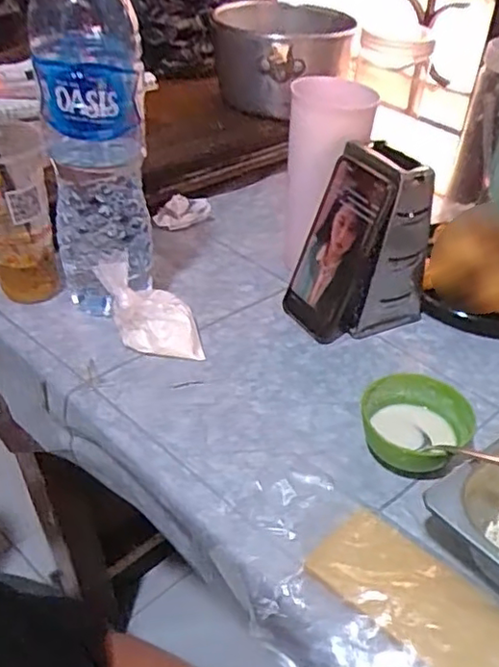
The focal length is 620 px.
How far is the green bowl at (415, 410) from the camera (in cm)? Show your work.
Edge pixels: (362, 423), (476, 423)
True span ≈ 9.7 cm
Span in pixels = 476 − 362 = 114 px
Depth = focal length × true span ÷ span in pixels = 620 × 9.7 ÷ 114 = 52.8 cm
